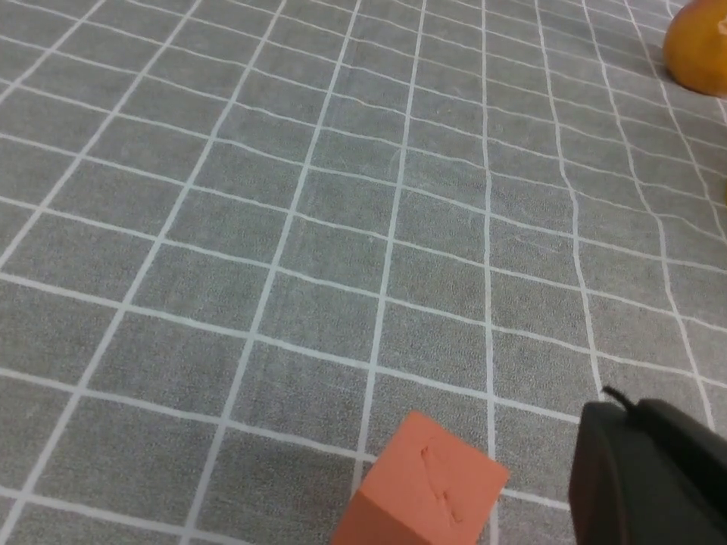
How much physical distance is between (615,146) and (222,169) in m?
0.26

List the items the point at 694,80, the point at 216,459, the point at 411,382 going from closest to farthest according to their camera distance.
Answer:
1. the point at 216,459
2. the point at 411,382
3. the point at 694,80

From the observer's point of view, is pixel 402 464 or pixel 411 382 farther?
pixel 411 382

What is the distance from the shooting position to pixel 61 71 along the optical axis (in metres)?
0.35

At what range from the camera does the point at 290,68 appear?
0.41 m

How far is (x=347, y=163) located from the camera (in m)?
0.35

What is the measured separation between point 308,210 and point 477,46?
0.806 ft

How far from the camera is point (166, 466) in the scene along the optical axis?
213 mm

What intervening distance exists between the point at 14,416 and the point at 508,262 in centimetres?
21.8

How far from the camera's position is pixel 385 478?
0.19 metres

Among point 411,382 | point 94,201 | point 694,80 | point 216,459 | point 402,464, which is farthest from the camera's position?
point 694,80

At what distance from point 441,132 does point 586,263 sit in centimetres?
11.5

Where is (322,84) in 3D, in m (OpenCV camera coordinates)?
(-0.024, -0.110, 0.402)

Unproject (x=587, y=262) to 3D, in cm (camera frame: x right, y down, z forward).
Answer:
(11.2, -0.5, 34.4)

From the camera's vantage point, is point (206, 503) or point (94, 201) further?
point (94, 201)

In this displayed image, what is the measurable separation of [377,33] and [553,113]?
13.0cm

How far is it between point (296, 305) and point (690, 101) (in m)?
0.40

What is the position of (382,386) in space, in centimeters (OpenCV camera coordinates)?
(0.7, 4.3, 25.6)

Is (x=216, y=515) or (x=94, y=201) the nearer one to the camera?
(x=216, y=515)

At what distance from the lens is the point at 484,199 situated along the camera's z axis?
0.36 m

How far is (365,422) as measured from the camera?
0.24 meters

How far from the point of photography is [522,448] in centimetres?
25.1

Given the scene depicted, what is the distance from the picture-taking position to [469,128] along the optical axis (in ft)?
1.34
